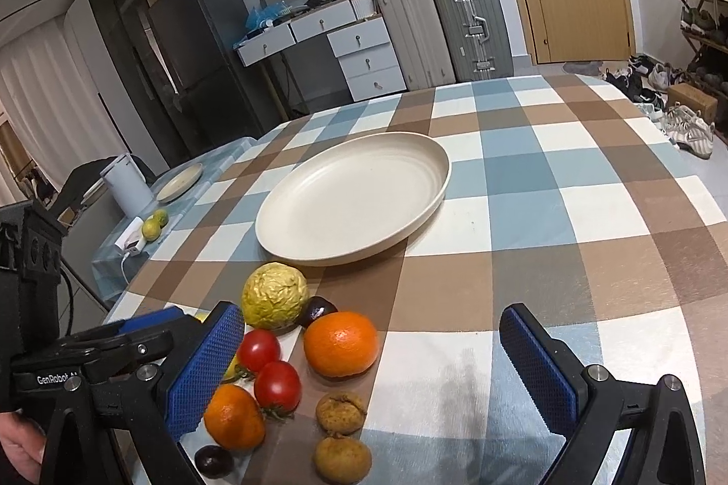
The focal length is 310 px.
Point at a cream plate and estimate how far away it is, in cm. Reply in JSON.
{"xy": [361, 196], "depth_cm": 31.7}
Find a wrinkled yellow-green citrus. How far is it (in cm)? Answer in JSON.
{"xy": [274, 294], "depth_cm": 19.5}
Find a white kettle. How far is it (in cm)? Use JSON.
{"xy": [123, 175], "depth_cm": 87.2}
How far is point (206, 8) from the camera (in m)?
1.529
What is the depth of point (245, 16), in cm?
191.3
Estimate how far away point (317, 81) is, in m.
2.215
